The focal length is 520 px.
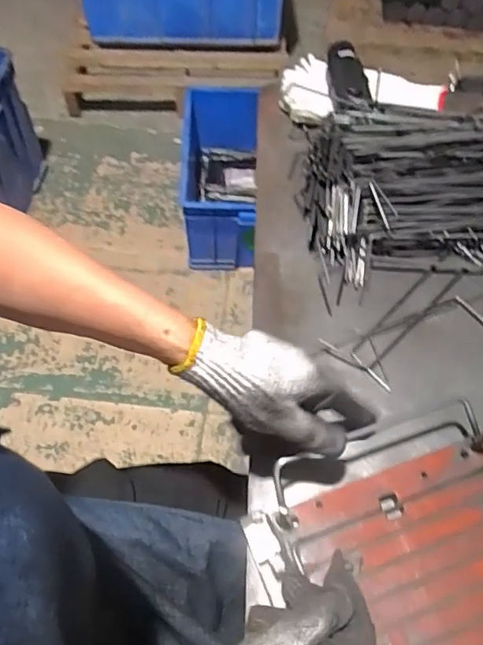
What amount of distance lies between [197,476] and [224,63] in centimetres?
187.3

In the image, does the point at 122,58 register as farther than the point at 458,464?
Yes

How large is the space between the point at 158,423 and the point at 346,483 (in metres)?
0.877

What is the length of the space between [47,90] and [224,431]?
1.486m

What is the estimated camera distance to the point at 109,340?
1.317 feet

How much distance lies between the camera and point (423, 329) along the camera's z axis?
1.729 ft

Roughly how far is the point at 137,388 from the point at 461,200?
938mm

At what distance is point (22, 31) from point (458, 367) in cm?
213.1

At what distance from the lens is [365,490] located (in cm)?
41.3

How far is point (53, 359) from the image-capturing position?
1.378m

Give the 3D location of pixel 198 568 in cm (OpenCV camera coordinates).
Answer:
(-4.4, 25.5, 50.1)

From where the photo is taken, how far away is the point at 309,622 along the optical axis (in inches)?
11.19

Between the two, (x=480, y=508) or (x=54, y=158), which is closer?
(x=480, y=508)

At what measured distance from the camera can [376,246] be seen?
58.6cm

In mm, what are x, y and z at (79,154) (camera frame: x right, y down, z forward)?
(-545, -544, 1900)

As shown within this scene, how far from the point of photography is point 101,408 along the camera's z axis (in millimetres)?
1274

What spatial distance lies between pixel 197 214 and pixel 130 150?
0.706 m

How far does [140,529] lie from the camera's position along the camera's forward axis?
474mm

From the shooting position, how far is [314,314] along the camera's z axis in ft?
1.804

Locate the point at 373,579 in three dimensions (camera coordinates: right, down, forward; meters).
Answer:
(0.101, 0.198, 0.369)

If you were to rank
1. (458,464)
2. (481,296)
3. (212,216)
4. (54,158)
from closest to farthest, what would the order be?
(458,464) → (481,296) → (212,216) → (54,158)

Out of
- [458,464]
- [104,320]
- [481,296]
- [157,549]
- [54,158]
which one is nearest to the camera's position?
[104,320]
